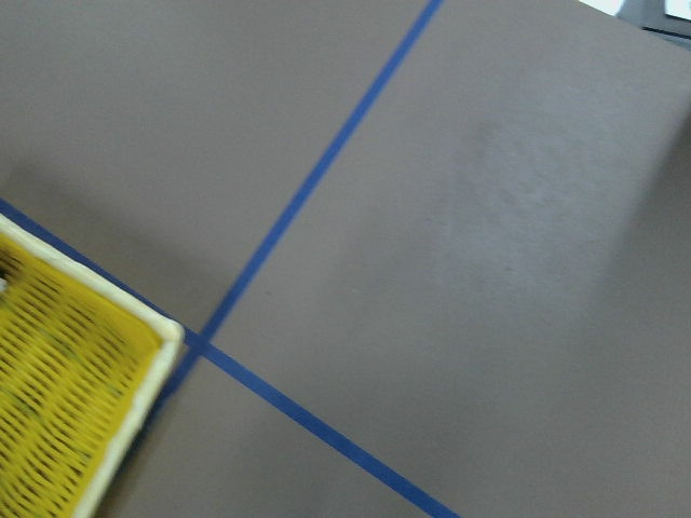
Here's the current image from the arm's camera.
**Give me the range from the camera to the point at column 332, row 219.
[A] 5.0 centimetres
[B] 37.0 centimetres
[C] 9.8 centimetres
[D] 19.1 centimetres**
[B]

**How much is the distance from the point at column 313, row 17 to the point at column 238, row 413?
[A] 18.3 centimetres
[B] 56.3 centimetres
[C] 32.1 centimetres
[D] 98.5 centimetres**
[C]

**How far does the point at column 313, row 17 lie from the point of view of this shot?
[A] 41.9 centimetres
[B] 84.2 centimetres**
[A]

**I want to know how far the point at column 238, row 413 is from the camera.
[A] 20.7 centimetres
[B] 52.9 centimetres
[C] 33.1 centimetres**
[C]

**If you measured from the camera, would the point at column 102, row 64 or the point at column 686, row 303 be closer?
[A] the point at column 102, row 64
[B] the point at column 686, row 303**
[B]

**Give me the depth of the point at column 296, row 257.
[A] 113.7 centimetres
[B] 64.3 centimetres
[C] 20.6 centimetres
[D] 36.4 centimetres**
[D]

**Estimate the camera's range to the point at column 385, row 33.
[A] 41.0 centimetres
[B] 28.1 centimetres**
[A]

